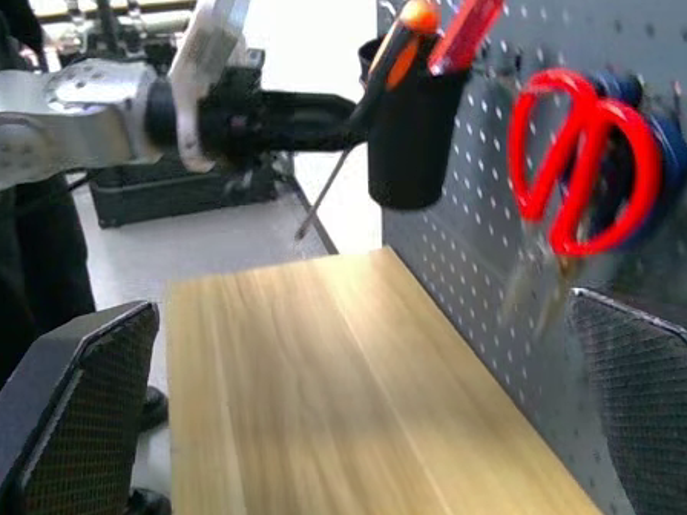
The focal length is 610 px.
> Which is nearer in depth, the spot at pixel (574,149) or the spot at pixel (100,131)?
the spot at pixel (574,149)
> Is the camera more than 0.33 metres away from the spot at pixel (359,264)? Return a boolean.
true
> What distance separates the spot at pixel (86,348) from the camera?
approximately 0.075 metres
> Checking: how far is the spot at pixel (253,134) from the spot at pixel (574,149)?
approximately 0.179 metres
